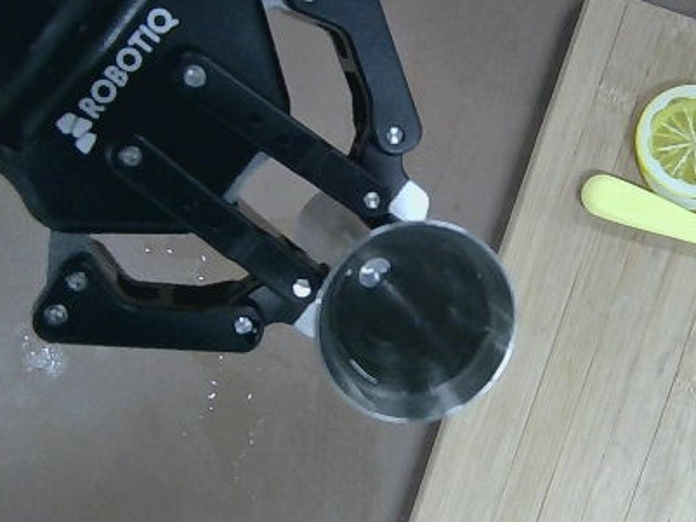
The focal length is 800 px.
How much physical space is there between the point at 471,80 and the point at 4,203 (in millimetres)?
265

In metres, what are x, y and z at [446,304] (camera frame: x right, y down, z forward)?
(0.024, 0.011, 0.196)

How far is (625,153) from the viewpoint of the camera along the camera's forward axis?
1.354 feet

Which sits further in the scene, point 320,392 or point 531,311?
point 320,392

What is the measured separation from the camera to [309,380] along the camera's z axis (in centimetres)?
45.0

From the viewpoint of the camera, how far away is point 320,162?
0.713 feet

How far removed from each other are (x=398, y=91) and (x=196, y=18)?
0.055m

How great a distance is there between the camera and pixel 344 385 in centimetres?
18.3

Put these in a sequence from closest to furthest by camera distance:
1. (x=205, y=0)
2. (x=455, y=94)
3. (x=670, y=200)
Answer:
(x=205, y=0), (x=670, y=200), (x=455, y=94)

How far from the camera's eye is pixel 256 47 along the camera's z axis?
21.1 cm

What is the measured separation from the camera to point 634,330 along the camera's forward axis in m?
0.417

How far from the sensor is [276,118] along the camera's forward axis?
21.1 cm

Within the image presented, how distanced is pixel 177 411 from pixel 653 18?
0.335 meters

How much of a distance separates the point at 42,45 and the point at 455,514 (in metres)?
0.332

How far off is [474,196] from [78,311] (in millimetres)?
266

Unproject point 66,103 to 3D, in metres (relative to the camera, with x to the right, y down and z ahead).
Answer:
(-0.069, -0.039, 0.204)

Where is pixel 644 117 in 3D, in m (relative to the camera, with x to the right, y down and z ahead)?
(0.154, -0.075, 0.404)

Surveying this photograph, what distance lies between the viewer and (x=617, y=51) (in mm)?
411

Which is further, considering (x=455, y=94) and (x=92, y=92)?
(x=455, y=94)

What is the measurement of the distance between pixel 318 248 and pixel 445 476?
22.0cm

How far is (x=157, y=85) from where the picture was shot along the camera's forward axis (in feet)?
0.681

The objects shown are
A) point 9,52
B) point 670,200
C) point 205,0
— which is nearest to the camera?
point 9,52

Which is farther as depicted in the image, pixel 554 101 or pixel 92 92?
pixel 554 101
